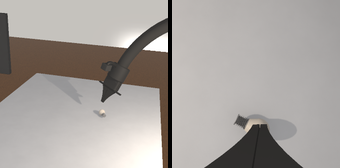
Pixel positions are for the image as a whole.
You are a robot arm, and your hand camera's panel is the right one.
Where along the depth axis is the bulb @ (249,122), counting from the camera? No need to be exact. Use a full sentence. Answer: The photo places the bulb @ (249,122) at a depth of 7 inches.
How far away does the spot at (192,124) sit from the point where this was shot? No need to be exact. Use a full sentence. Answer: The spot at (192,124) appears at a camera distance of 8 inches.
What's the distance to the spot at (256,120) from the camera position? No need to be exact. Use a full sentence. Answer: Seen from the camera, the spot at (256,120) lies at a depth of 7 inches.
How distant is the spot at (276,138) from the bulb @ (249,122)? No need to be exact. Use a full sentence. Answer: The distance separating the bulb @ (249,122) and the spot at (276,138) is roughly 2 inches.
